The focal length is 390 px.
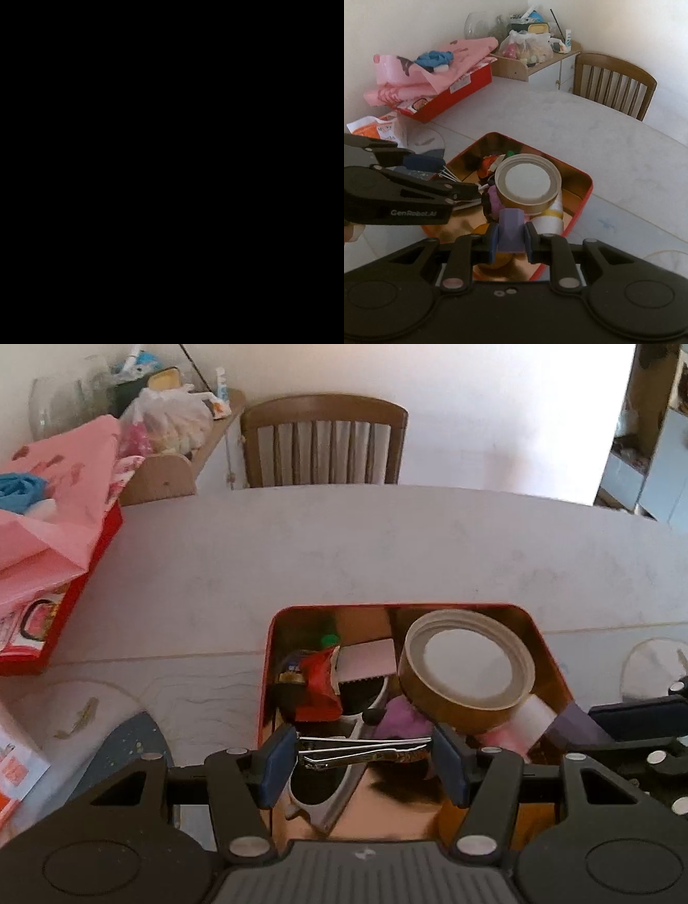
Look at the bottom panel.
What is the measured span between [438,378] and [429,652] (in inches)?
42.11

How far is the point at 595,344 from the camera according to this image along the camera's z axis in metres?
0.815

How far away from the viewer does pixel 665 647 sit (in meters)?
0.320

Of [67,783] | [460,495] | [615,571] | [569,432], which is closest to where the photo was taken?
[67,783]

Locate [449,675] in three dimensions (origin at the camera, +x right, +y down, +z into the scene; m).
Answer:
(0.056, 0.027, 0.198)

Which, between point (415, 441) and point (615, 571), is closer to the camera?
point (615, 571)

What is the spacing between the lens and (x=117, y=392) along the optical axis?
1.902 feet

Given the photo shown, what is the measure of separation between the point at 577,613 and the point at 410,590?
0.181 m

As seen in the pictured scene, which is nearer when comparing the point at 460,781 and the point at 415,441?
the point at 460,781

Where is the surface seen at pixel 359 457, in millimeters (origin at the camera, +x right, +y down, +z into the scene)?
(39, -479, 1047)

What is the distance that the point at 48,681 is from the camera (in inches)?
10.87

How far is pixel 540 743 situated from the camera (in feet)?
0.662

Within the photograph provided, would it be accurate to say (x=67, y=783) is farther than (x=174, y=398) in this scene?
No

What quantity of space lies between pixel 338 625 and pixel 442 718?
0.107 metres

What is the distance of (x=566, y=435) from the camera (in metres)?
1.072

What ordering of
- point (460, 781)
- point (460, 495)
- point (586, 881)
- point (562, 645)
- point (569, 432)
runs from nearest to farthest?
point (586, 881), point (460, 781), point (562, 645), point (460, 495), point (569, 432)

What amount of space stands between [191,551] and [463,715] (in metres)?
0.354

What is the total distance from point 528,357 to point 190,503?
1.081 meters

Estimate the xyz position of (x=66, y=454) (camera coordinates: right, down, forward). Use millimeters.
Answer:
(-341, -209, 349)

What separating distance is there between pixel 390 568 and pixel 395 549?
3.6cm

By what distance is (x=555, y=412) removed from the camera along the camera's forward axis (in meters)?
1.015

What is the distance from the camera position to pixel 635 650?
316mm

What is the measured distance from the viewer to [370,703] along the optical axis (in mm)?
234
